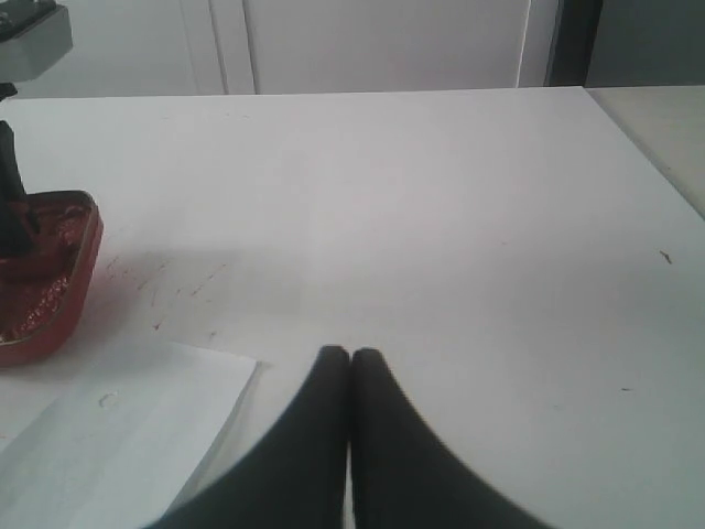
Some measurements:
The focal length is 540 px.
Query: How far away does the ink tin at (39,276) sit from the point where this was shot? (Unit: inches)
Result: The camera is 15.2 inches from the ink tin at (39,276).
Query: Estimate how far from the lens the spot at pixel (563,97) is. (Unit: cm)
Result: Depth: 66.7 centimetres.
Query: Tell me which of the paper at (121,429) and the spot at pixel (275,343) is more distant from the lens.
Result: That's the spot at pixel (275,343).
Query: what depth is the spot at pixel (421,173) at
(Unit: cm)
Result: The spot at pixel (421,173) sits about 53.1 centimetres away.
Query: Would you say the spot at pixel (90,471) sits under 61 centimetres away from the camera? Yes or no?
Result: yes
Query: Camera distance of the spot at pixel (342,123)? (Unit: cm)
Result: Close to 64.1 centimetres.
